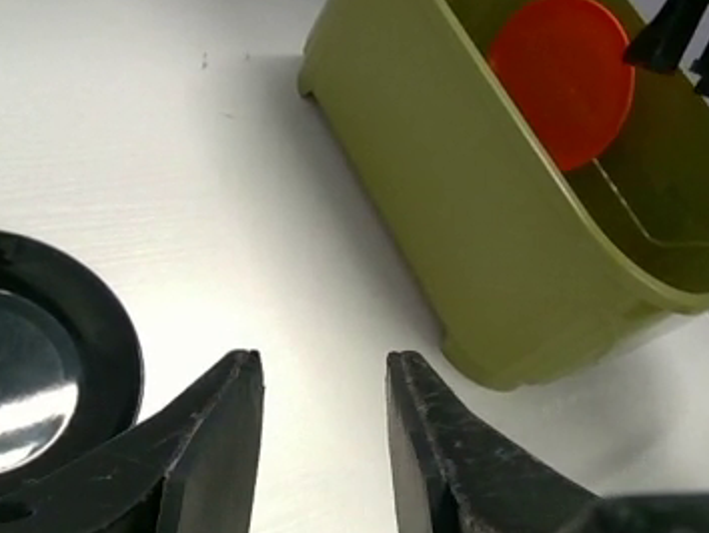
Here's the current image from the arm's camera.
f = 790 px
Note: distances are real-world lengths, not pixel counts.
The straight-line distance between the spot at pixel (227, 303) and the spot at pixel (317, 283) is 73 millimetres.
Weighing the spot at pixel (319, 465) against the spot at pixel (317, 283) for camera distance, the nearer is the spot at pixel (319, 465).
In the depth comparison of the spot at pixel (195, 361) and the spot at pixel (361, 37), the closer one is the spot at pixel (195, 361).
The depth of the spot at pixel (409, 221) is 570 millimetres.
